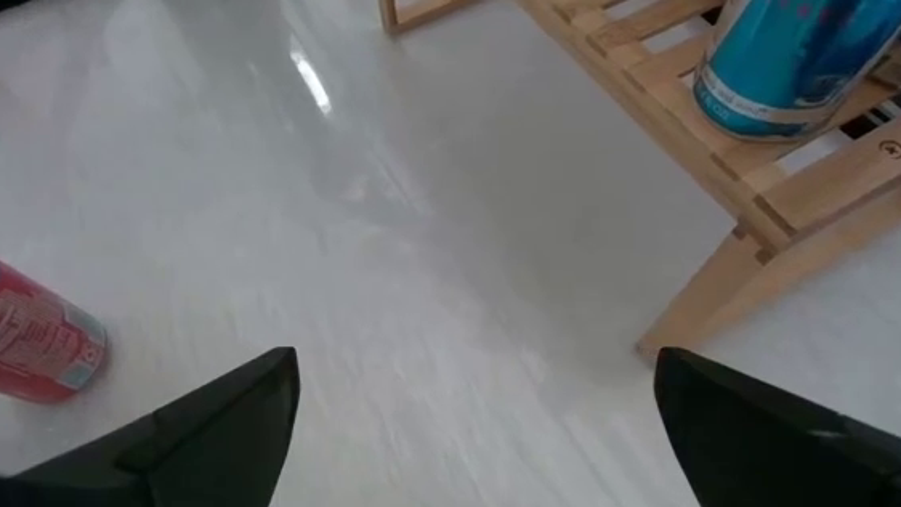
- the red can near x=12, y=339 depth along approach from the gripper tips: 161 mm
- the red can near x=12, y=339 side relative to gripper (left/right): left
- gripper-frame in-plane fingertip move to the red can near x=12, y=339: 243 mm to the left and 71 mm down
